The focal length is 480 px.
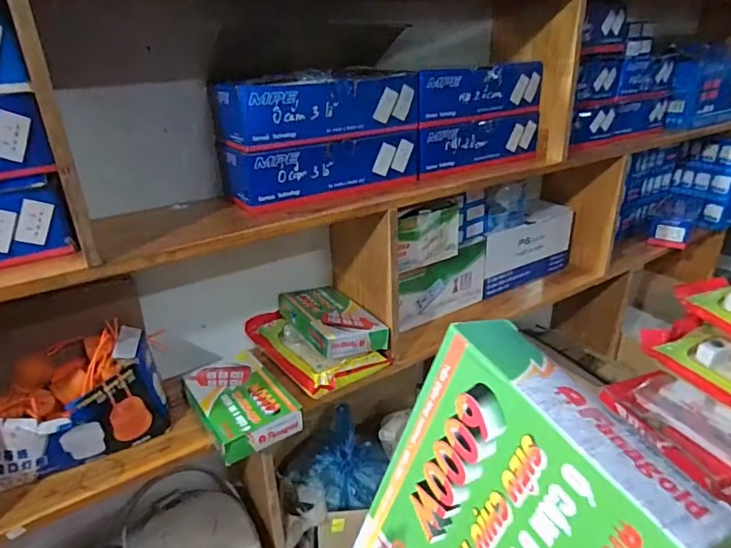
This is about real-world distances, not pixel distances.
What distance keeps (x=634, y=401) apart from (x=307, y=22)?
82.9 cm

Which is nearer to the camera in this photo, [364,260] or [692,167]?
[364,260]

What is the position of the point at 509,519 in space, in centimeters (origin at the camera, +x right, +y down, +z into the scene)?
(5.7, 9.7, 19.0)

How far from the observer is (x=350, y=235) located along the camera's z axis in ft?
2.88

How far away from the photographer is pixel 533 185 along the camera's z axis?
1.19 meters

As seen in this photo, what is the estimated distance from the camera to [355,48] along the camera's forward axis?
78.5 cm

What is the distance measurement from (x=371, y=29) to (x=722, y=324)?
76.2 centimetres

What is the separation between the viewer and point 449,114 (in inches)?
31.66

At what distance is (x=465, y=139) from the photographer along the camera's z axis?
2.760ft

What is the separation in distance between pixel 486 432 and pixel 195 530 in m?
0.83

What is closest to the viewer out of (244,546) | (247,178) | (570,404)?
(570,404)

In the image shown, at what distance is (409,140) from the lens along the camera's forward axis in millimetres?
777

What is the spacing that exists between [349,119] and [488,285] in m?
0.51

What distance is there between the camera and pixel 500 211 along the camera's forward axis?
37.96 inches

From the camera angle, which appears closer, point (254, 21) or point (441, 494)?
point (441, 494)

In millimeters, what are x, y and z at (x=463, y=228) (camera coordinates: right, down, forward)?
(194, -90, 949)

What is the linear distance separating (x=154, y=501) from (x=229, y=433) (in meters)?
0.38

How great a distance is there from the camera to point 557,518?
0.17 metres

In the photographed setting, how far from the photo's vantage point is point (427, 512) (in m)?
0.23

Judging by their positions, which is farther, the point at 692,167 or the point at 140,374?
the point at 692,167

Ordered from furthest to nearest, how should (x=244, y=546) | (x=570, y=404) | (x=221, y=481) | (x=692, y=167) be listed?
(x=692, y=167) → (x=221, y=481) → (x=244, y=546) → (x=570, y=404)

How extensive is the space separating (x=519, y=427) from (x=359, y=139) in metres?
0.60

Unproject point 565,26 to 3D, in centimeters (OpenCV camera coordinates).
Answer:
(35.3, -43.6, 84.4)
